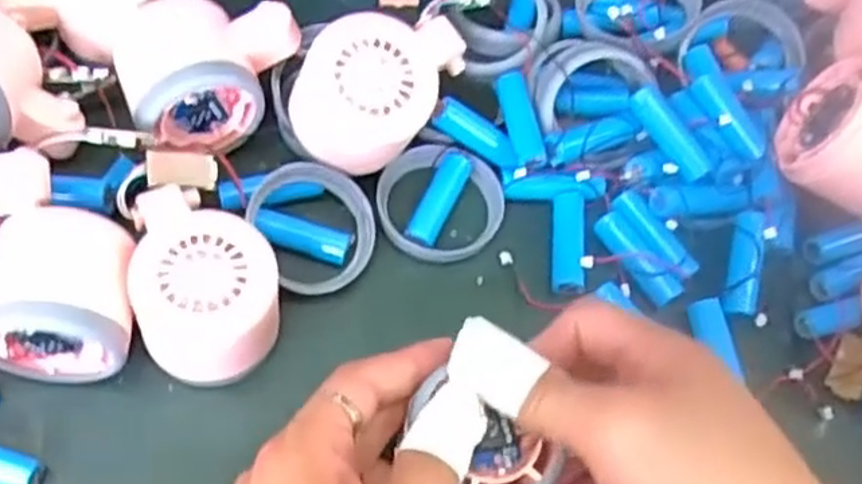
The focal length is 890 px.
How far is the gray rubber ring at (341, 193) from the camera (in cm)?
39.9
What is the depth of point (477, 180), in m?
0.410
